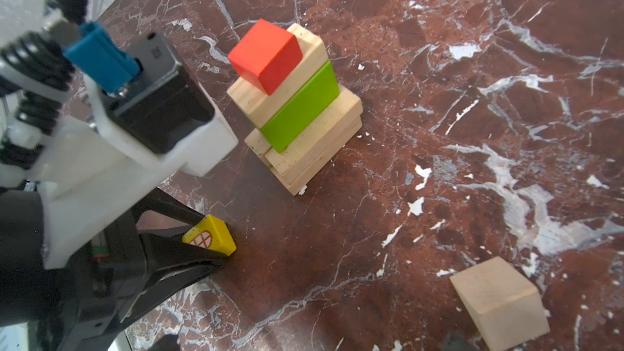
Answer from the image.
Swinging the camera right or left would put the pale block seen at x=499, y=303 closer to the centre of view. Which is it?
Answer: right
To stack the red cube seen at x=266, y=56 on top of the pale block seen at x=499, y=303, which way across the picture must the red cube seen at x=266, y=56 be moved, right or left?
Answer: right
